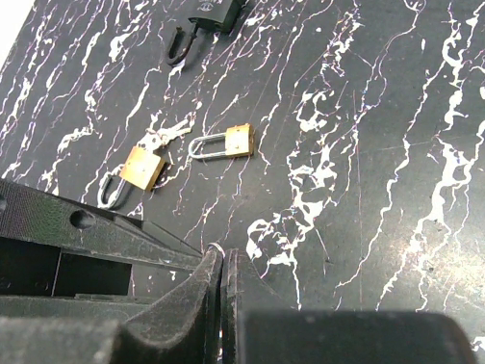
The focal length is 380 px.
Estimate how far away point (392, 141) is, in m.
0.317
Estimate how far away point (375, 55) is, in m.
0.342
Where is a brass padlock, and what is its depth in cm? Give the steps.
Position in the image: (142, 167)
Endpoints: (134, 184), (150, 152)
Apparent size = √((150 − 134)² + (184 − 152)²) = 36 px
Physical size ≈ 3.9 cm
Depth = focal length × physical size / apparent size = 380 × 3.9 / 36 = 41.2 cm
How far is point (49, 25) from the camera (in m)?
0.600
